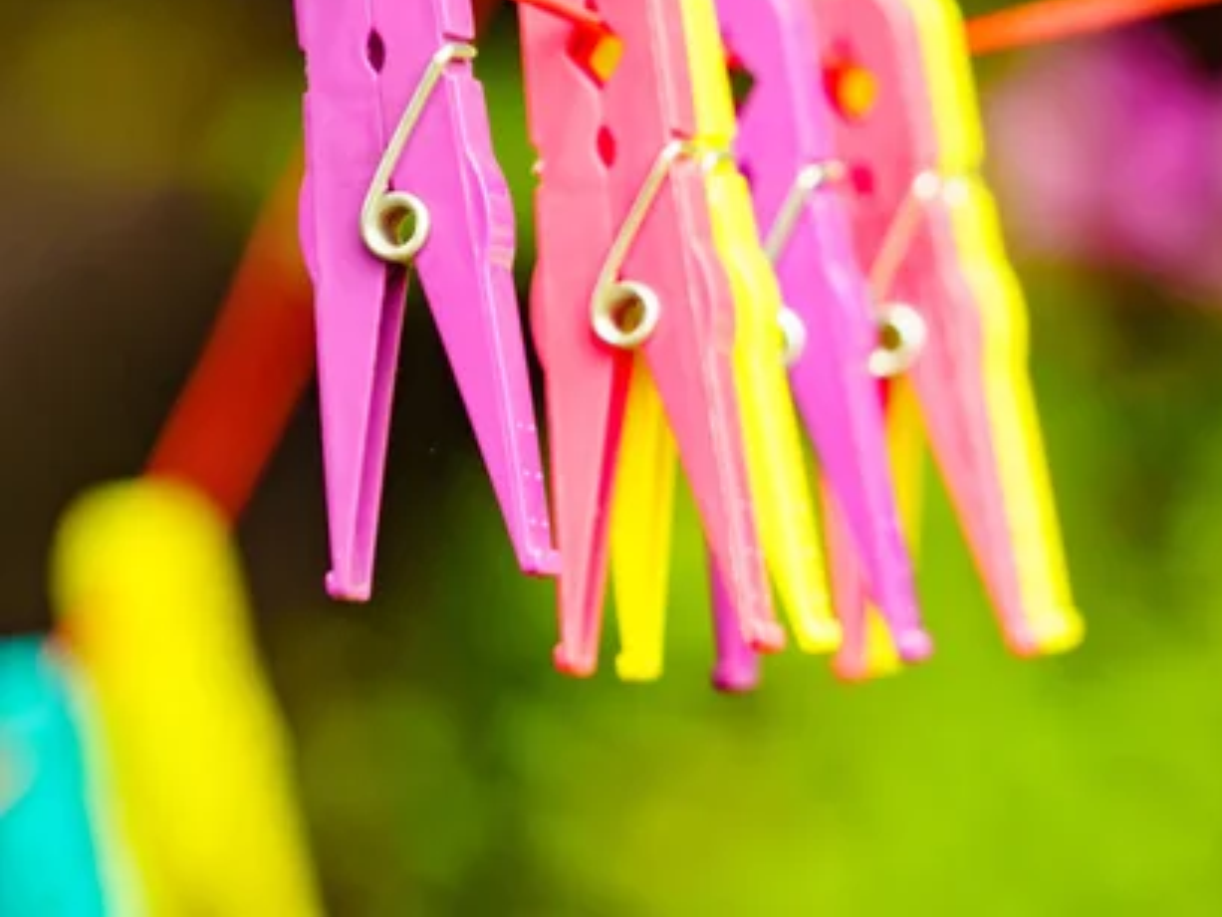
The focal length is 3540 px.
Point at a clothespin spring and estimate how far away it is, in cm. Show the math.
Location: (401, 201)
Opposite edges: (380, 258), (443, 46)
Size in the image = √((443 - 380)² + (258 - 46)²) = 221 px
Actual size ≈ 2.1 cm
Depth = focal length × actual size / size in the image = 3540 × 2.1 / 221 = 33.6 cm
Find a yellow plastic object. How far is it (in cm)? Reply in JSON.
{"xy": [757, 330], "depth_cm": 34.1}
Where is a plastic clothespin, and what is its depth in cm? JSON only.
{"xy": [401, 186], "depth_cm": 32.9}
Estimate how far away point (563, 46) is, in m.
0.351
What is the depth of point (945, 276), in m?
0.367
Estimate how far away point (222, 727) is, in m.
0.445
